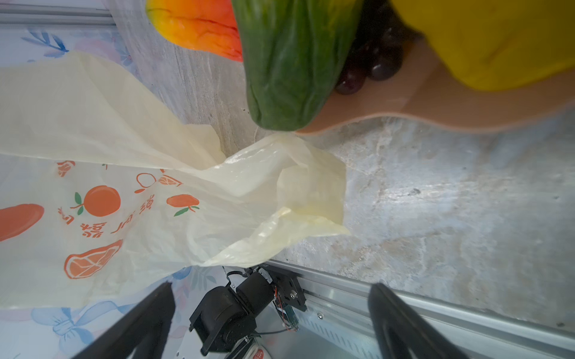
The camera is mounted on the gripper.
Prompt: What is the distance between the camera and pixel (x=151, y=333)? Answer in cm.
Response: Approx. 7.6cm.

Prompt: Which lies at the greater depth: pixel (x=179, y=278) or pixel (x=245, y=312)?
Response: Pixel (x=179, y=278).

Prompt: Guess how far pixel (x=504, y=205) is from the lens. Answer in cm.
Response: Approx. 12.4cm.

